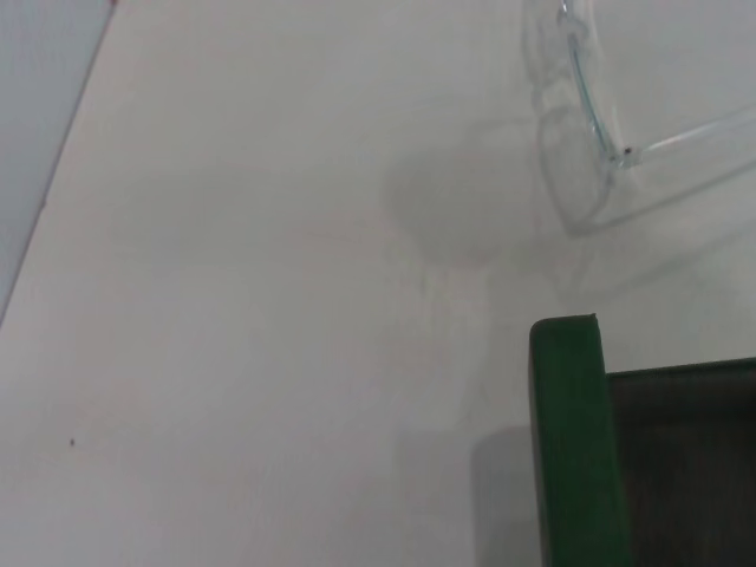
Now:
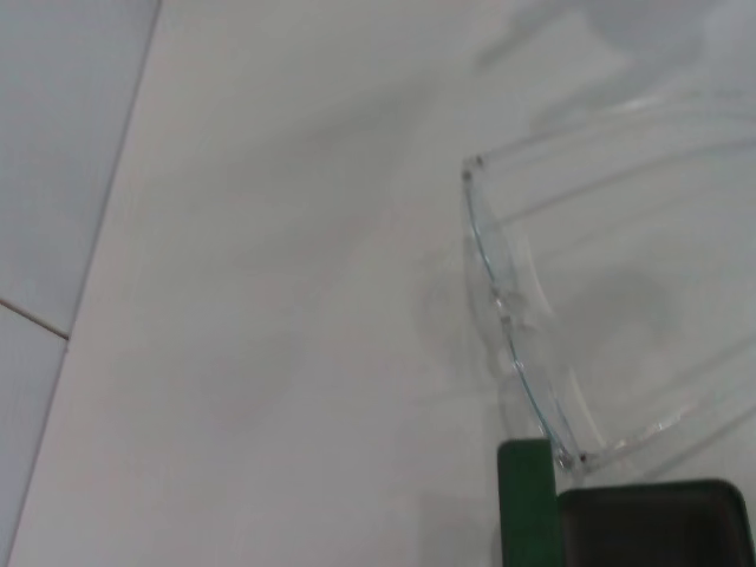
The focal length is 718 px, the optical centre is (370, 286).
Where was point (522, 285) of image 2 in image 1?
out of view
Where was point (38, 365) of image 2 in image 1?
[78, 23]
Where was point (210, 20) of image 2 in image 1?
out of view
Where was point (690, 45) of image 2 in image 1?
out of view
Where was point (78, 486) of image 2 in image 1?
[115, 138]
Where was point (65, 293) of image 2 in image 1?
out of view
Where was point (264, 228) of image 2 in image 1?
out of view
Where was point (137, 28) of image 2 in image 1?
out of view
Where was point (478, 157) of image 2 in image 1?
out of view
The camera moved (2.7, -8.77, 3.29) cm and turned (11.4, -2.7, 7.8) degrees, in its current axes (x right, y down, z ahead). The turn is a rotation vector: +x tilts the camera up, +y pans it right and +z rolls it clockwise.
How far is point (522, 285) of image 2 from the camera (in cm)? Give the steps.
In image 1: out of view, so can't triangulate
Estimated depth ≈ 32.3 cm
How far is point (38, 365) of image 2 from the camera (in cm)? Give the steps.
In image 1: (78, 23)
Lens distortion: small
With the camera's turn undone = (78, 23) rotated by (-11.4, 2.7, -7.8) degrees = (107, 215)
Shift in y = 215 - 365 = -150 px
Pixels from centre = 215 - 286 = -71 px
Depth = (focal length · move down - pixels from centre · move ahead) / shift = (718 · (-8.77) - (-71) · 3.29) / (-150) = (-6296.86 - (-233.59)) / (-150) = -6063.27 / (-150) = 40.4 cm
